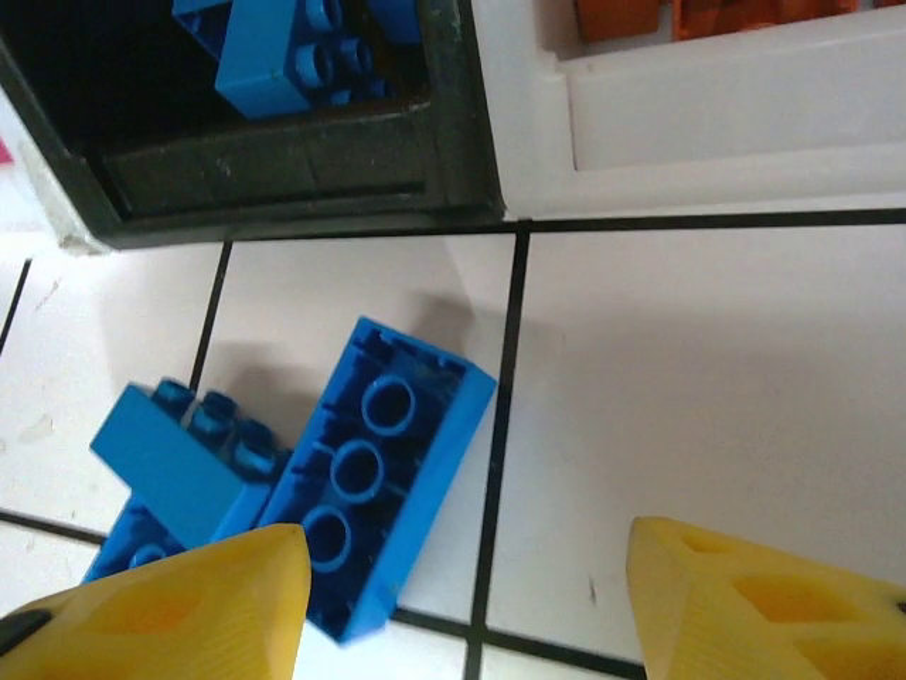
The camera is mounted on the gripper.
> If this photo were mirrored left-to-right, would the blue brick @ [385, 439] appear on the left or right of the blue lego @ [203, 466]?
Left
> Hauling the blue brick @ [385, 439] over to the blue lego @ [203, 466], which side of the blue brick @ [385, 439] is the leading side, left or right?
Left
